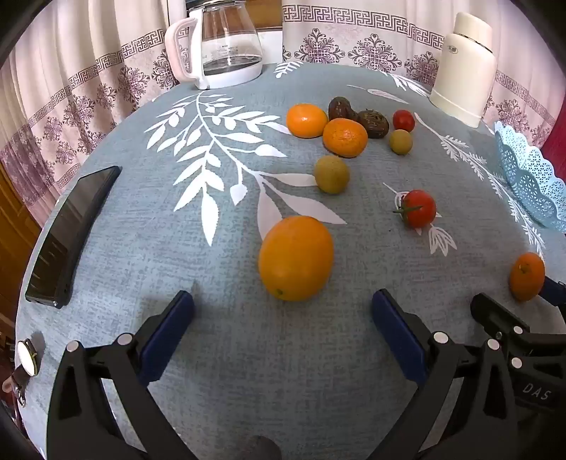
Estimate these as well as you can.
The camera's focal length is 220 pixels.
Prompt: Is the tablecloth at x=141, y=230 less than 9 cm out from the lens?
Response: No.

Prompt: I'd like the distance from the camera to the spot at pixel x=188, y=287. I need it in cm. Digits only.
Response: 11.5

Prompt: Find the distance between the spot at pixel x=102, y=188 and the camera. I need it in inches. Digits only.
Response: 6.4

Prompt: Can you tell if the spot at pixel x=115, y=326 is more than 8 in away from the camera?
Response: No.

